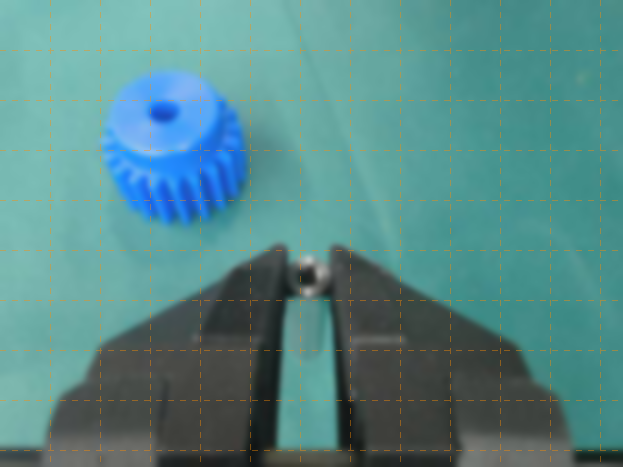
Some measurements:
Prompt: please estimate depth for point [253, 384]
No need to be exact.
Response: ~4 inches

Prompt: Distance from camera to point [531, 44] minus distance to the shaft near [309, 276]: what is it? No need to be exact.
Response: ~9 inches

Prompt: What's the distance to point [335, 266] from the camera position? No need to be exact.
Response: ~5 inches

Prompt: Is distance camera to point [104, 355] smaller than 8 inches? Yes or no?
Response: Yes

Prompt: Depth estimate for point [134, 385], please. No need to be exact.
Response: ~3 inches

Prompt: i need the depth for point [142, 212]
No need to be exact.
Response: ~12 inches

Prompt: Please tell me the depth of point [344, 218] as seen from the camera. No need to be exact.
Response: ~12 inches

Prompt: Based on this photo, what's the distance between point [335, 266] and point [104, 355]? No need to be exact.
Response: ~2 inches

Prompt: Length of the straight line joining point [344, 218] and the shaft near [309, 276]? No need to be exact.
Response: ~6 inches

